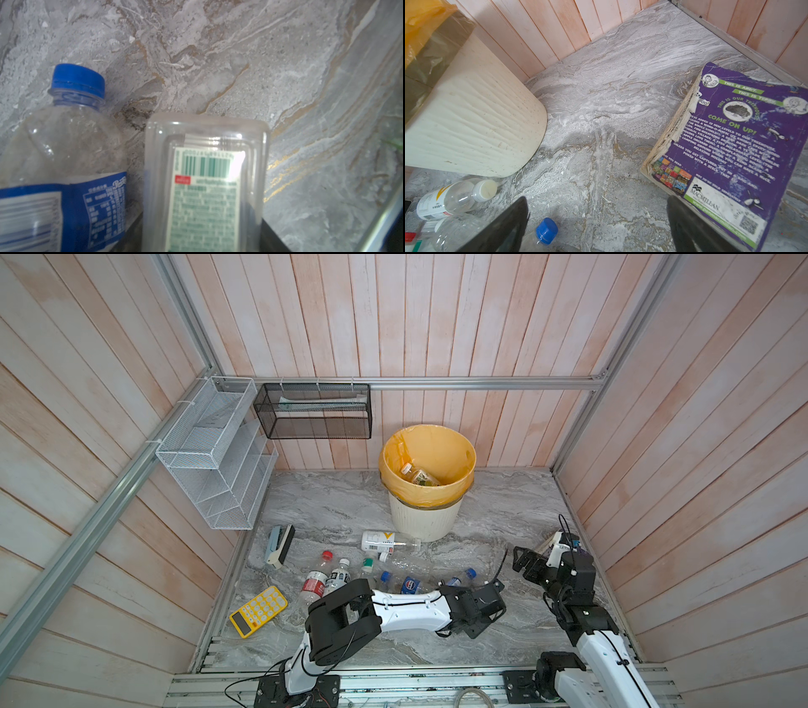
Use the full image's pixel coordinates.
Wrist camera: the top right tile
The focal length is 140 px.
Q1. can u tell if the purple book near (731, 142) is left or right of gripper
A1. Right

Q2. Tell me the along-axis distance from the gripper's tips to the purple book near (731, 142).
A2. About 8.2 centimeters

